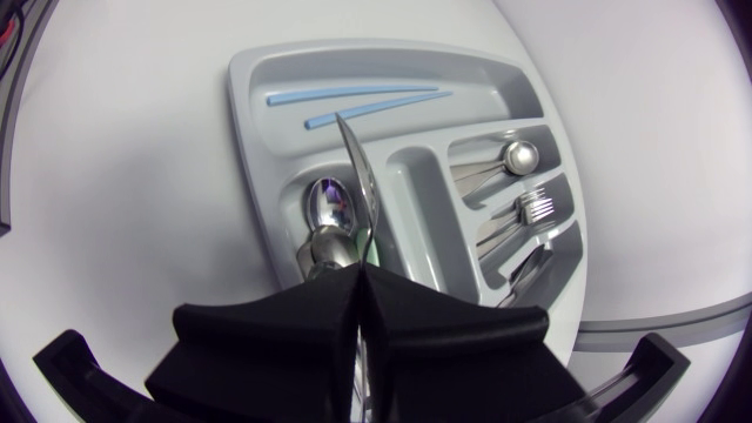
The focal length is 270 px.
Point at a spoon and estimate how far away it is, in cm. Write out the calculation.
Position in the image: (330, 210)
Edges: (330, 224), (335, 179)
Size in pixels = √((335 − 330)² + (224 − 179)²) = 45 px
Physical size ≈ 2.8 cm
Distance from the camera = focal length × physical size / size in pixels = 270 × 2.8 / 45 = 16.8 cm
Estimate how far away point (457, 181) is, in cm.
24.2
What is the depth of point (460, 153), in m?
0.246
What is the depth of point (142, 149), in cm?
12.7
